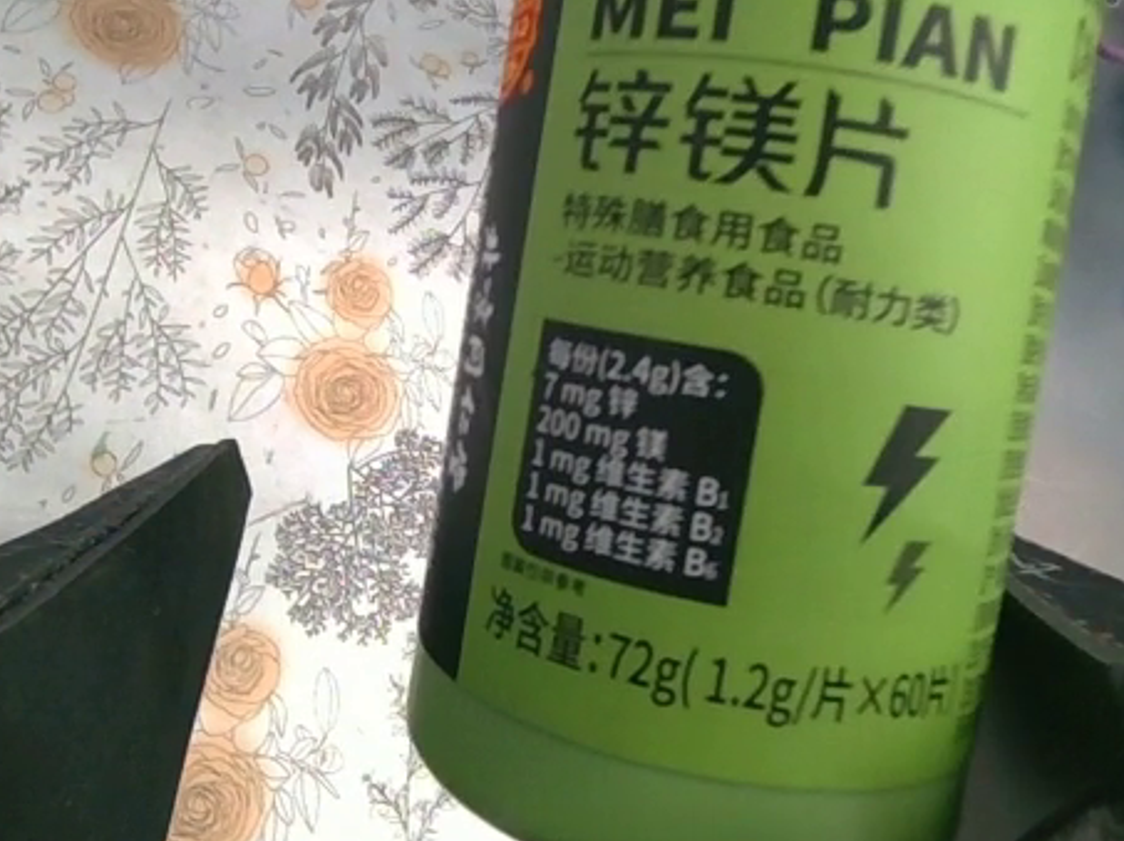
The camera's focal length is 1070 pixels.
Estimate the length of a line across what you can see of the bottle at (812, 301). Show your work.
Physical size ~ 4.4 cm
Edge pixels: (480, 250), (1046, 338)
Size in the image = sqrt((1046 - 480)**2 + (338 - 250)**2) = 573 px
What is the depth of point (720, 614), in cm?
7.2
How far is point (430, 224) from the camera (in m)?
0.443
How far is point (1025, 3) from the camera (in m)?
0.073
